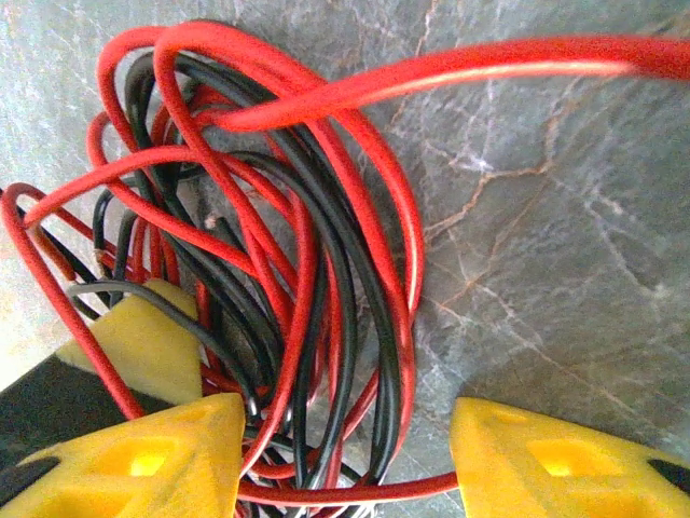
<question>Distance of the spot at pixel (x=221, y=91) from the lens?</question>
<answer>Approximately 7.8 centimetres.</answer>
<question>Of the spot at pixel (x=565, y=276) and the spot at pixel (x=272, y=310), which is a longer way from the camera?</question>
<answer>The spot at pixel (x=272, y=310).</answer>
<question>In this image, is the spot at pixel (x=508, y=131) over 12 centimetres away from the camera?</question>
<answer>No.</answer>
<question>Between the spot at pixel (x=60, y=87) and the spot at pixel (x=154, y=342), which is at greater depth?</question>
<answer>The spot at pixel (x=60, y=87).</answer>
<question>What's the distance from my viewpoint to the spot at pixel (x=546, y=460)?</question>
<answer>Approximately 7.2 centimetres.</answer>
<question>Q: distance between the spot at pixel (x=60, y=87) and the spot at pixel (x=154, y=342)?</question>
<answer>Approximately 9.8 centimetres.</answer>
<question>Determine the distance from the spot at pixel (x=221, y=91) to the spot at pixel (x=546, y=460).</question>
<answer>Approximately 8.8 centimetres.</answer>
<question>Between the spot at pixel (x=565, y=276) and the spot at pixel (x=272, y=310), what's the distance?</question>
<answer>Approximately 6.5 centimetres.</answer>
